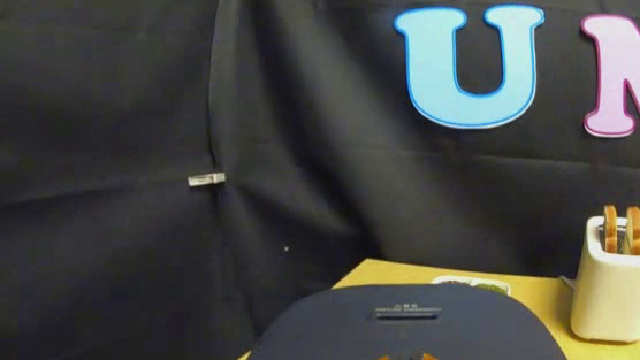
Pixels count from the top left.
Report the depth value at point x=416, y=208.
It's 78.9 cm away.
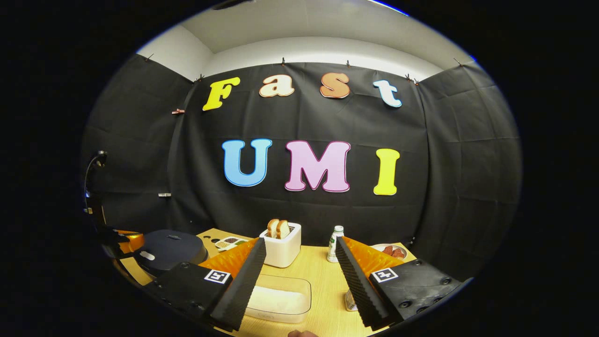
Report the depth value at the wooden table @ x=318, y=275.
It's 44.7 cm away.
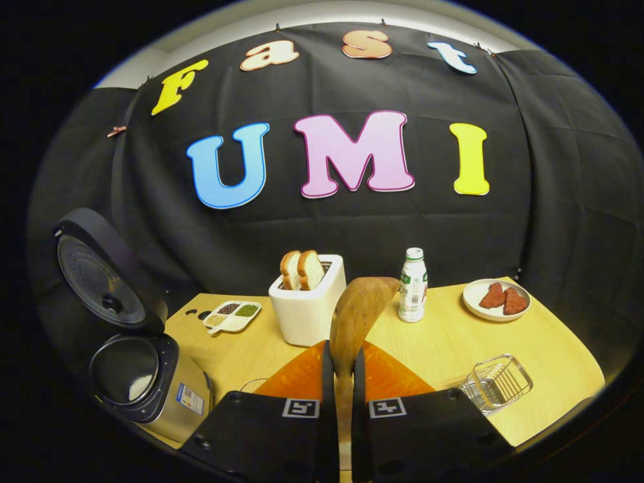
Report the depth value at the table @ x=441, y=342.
It's 36.7 cm away.
